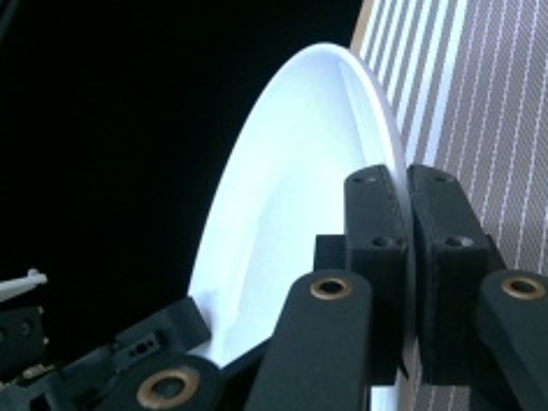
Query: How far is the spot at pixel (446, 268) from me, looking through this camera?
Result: The camera is 73 mm from the spot at pixel (446, 268).
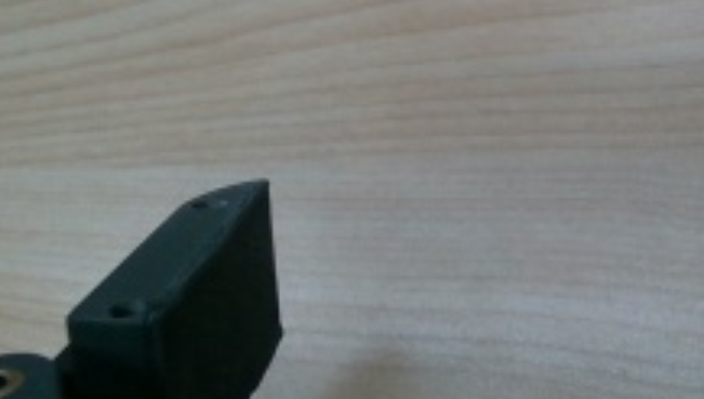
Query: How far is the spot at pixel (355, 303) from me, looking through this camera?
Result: The camera is 122 mm from the spot at pixel (355, 303).
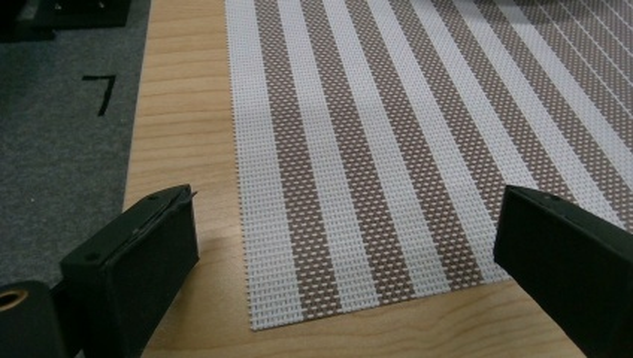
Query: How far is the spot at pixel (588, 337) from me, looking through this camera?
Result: The camera is 63 mm from the spot at pixel (588, 337).
